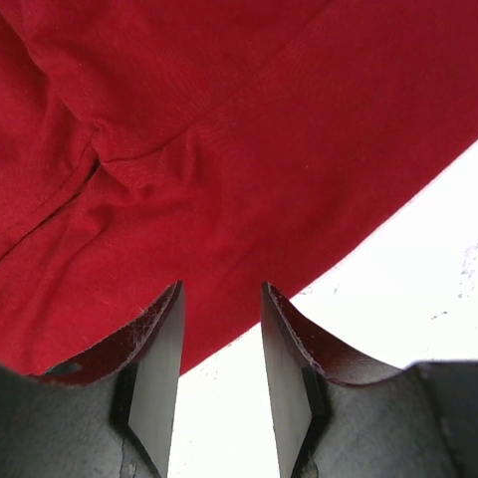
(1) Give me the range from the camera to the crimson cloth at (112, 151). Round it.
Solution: Roughly 6in
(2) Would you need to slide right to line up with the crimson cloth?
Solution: No
